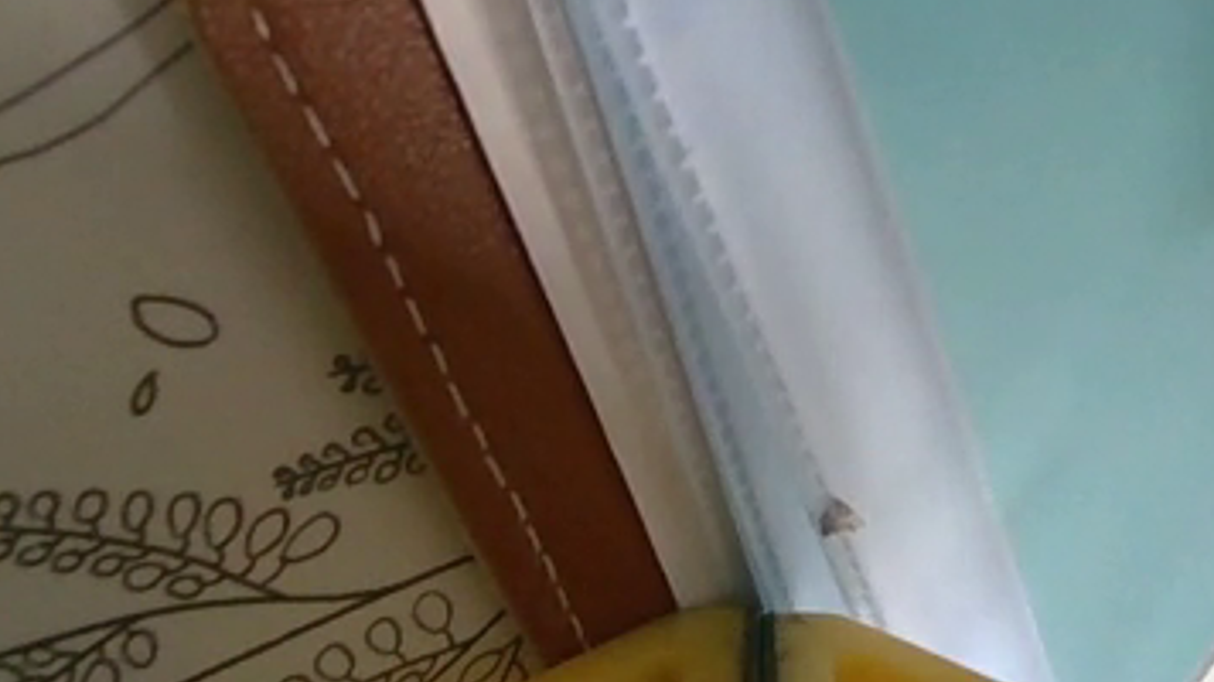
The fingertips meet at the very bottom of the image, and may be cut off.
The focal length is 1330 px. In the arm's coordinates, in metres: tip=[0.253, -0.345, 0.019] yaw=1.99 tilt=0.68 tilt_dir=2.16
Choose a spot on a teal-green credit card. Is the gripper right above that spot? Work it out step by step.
Teal-green credit card: at (1062, 226)
Going straight down, the gripper lands at: (713, 643)
Offset right in the picture ≈ 0.025 m
Offset up in the picture ≈ 0.028 m
Picture right, in the arm's axes = (cos(yaw), sin(yaw)) = (cos(1.99), sin(1.99)) = (-0.407, 0.913)
Picture up, in the arm's axes = (-sin(yaw), cos(yaw)) = (-0.913, -0.407)
Move = offset right × picture right + offset up × picture up = 0.025 × (-0.407, 0.913) + 0.028 × (-0.913, -0.407) = (-0.036, 0.011) m
New position = tip + move = (0.253, -0.345) + (-0.036, 0.011) = (0.217, -0.334) m
Length of the move = √((-0.036)² + 0.011²) = 0.038 m
Lined up (within 0.02 m)? 0.038 ≥ 0.02, so no
